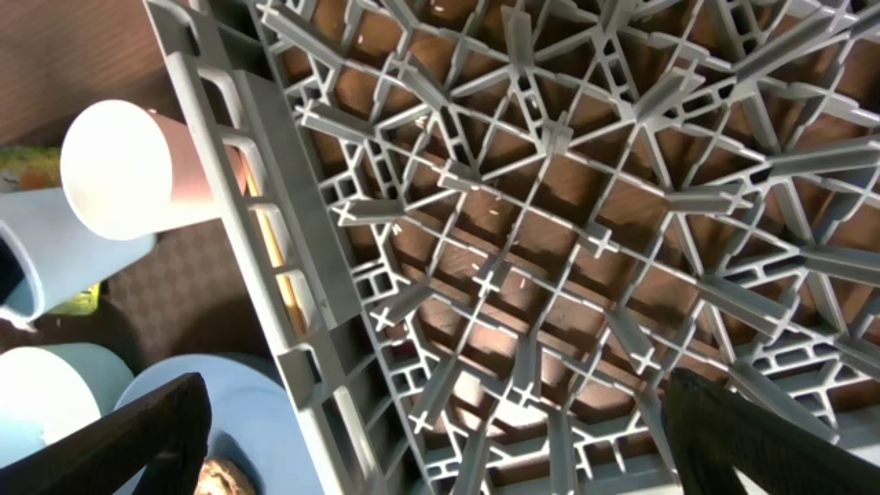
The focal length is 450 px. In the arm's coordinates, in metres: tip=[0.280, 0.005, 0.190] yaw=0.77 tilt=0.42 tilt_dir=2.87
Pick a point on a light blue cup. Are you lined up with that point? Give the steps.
Light blue cup: at (69, 259)
Spot straight below the gripper: (502, 286)
Gap right in the image ≈ -0.251 m
Gap up in the image ≈ 0.014 m
Image right, in the arm's axes = (cos(yaw), sin(yaw)) = (cos(0.77), sin(0.77)) = (0.718, 0.696)
Image up, in the arm's axes = (-sin(yaw), cos(yaw)) = (-0.696, 0.718)
Move = gap right × image right + gap up × image up = -0.251 × (0.718, 0.696) + 0.014 × (-0.696, 0.718) = (-0.190, -0.165) m
New position = tip + move = (0.280, 0.005) + (-0.190, -0.165) = (0.090, -0.160) m
Distance to move = √((-0.190)² + (-0.165)²) = 0.252 m
Lined up (within 0.02 m)? 0.252 ≥ 0.02, so no
